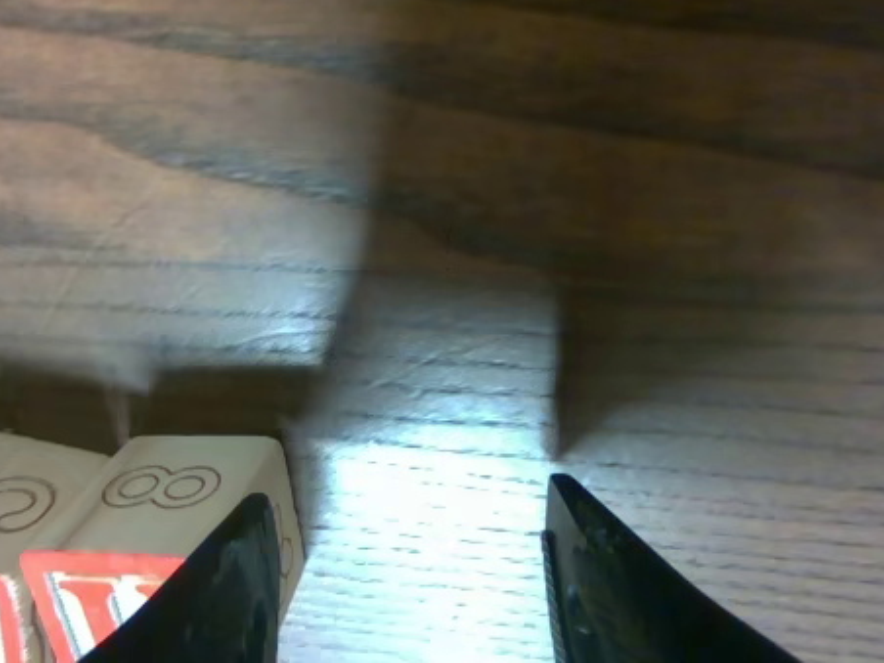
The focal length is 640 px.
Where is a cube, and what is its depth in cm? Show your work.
Position in the image: (114, 544)
Endpoints: (22, 568), (293, 506)
Apparent span = √((293 − 22)² + (568 − 506)²) = 278 px
Actual span ≈ 4.2 cm
Depth = focal length × actual span ÷ apparent span = 640 × 4.2 ÷ 278 = 9.7 cm
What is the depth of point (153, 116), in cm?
9.5
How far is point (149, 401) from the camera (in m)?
0.113
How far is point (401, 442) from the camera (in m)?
0.108
